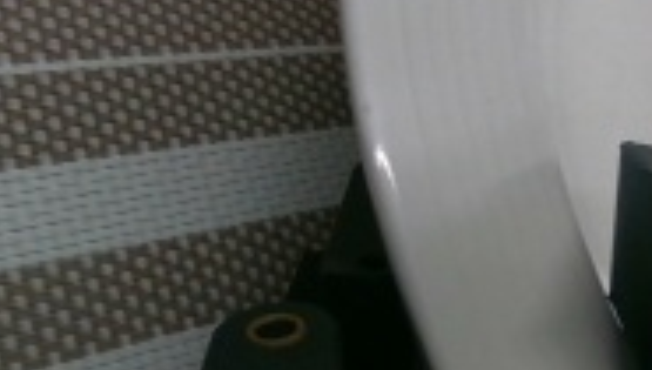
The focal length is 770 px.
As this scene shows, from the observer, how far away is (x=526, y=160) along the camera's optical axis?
8.1cm

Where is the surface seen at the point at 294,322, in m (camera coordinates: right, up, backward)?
(-0.003, -0.012, -0.069)

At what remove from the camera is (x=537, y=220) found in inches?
3.04

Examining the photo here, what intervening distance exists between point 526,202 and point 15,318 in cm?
5.8

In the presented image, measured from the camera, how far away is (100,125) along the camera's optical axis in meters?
0.100

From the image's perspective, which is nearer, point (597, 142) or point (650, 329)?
point (650, 329)

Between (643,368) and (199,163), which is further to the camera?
(199,163)

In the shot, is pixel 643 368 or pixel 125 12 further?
pixel 125 12

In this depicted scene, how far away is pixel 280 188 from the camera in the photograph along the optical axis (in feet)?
0.351

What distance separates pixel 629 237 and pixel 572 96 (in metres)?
0.038

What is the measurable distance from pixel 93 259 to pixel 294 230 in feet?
0.084

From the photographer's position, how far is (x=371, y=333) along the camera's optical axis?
0.237ft

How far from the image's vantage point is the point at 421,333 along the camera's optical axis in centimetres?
6.5

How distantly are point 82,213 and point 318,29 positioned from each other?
0.043 meters

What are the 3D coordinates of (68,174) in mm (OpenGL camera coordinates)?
(-30, 1, -97)

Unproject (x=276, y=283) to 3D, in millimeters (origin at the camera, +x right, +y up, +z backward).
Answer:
(-6, -13, -103)

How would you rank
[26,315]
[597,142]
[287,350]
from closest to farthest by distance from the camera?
1. [287,350]
2. [26,315]
3. [597,142]

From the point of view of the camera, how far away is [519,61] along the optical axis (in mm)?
88

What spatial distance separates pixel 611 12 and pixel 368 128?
0.086 meters

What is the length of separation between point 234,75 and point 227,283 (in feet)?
0.094

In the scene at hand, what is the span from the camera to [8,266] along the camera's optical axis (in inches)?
3.59

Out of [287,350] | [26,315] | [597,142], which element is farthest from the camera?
[597,142]

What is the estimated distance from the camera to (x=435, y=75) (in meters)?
0.083
